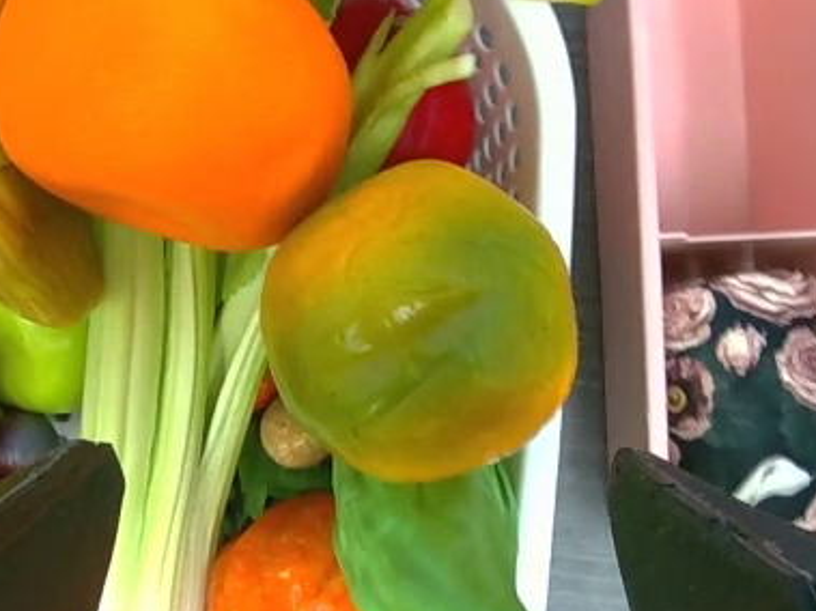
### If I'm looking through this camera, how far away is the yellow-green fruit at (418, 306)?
143 millimetres from the camera.

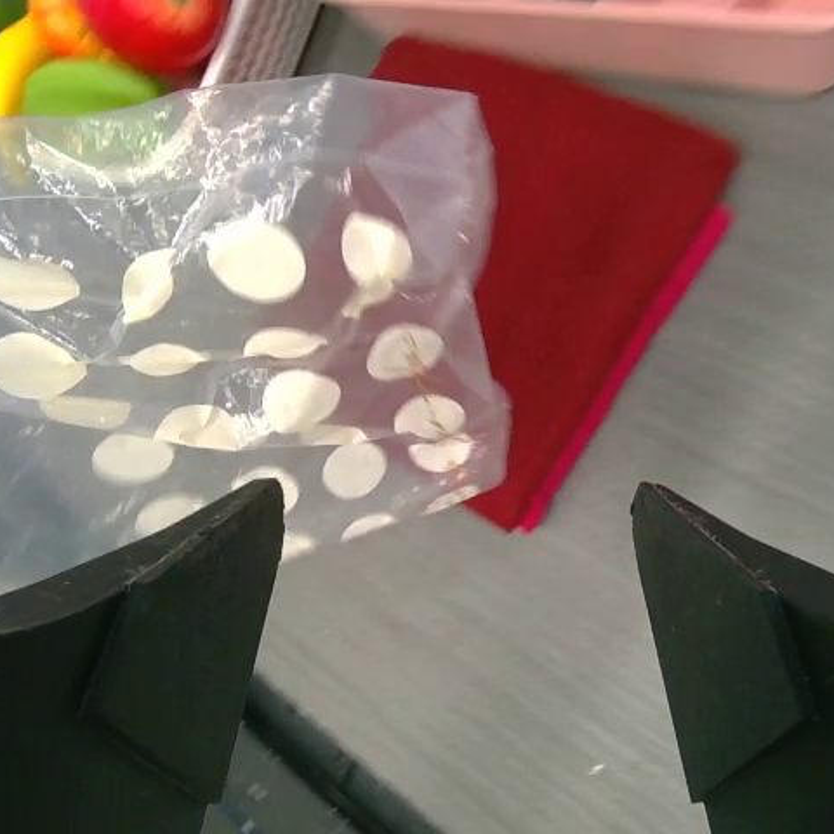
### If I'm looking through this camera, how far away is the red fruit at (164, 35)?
379 millimetres from the camera.

